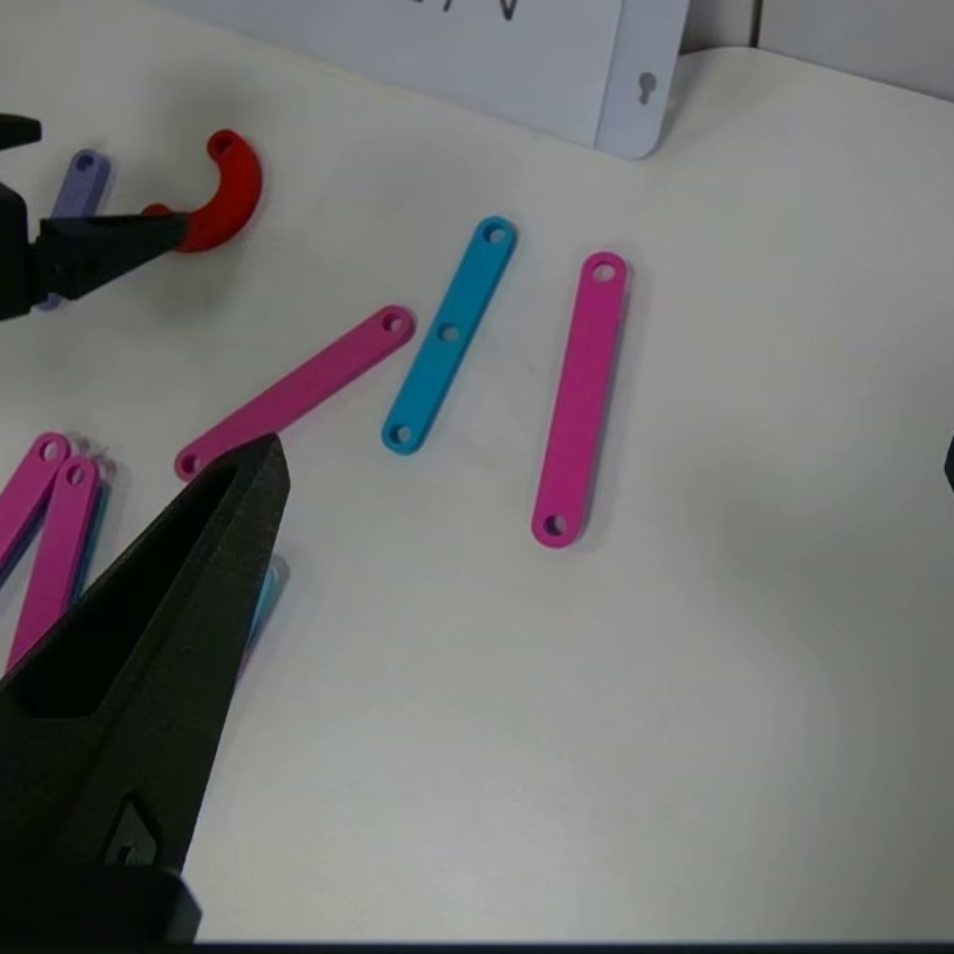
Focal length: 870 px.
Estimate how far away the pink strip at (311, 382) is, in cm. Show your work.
Real size ~ 13.1 cm
Opposite edges: (180, 475), (411, 313)
Size in pixels = sqrt((411 - 180)**2 + (475 - 313)**2) = 282 px
Depth = focal length * real size / size in pixels = 870 * 13.1 / 282 = 40.4 cm
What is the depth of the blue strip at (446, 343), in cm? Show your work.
Real size ~ 11.8 cm
Opposite edges: (396, 450), (505, 219)
Size in pixels = sqrt((505 - 396)**2 + (450 - 219)**2) = 255 px
Depth = focal length * real size / size in pixels = 870 * 11.8 / 255 = 40.3 cm
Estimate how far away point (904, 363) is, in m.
0.363
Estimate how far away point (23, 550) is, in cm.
40.6
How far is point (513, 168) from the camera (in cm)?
41.3
